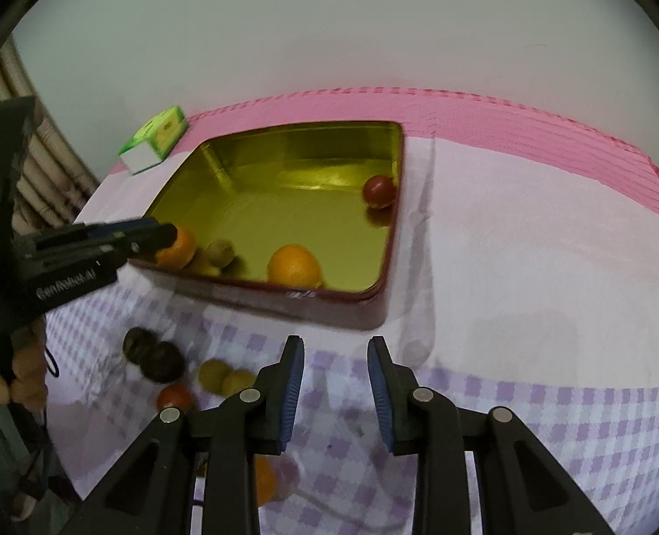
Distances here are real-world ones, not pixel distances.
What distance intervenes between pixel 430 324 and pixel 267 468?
0.431 ft

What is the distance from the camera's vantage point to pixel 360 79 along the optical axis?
14.12 inches

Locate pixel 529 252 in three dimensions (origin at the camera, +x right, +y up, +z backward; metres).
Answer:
(0.160, 0.014, -0.173)

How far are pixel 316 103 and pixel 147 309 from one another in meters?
0.364

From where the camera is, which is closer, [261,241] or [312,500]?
[312,500]

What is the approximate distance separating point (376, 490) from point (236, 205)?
27.4 cm

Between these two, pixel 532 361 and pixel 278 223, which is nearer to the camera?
pixel 532 361

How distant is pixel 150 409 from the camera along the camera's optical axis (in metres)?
0.164

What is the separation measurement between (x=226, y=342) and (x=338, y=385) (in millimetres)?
90

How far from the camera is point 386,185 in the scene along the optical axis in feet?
0.665

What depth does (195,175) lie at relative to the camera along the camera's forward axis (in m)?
0.278

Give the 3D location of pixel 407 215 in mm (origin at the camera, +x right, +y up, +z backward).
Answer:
(64, 43, -215)

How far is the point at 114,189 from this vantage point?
0.405 metres

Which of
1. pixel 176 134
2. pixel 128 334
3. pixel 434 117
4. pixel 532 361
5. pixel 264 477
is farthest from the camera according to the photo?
pixel 176 134

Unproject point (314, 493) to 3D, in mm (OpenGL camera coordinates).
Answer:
(-10, -135, -120)

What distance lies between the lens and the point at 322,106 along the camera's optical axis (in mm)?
355

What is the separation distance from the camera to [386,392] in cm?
7.8

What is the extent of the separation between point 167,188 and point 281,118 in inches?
8.19

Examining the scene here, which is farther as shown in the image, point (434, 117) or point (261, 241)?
point (434, 117)

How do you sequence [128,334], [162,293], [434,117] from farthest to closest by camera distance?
[434,117]
[162,293]
[128,334]

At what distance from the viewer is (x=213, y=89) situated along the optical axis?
42.3 cm

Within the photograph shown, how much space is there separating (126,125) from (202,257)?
0.669m

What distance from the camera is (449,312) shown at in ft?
0.533
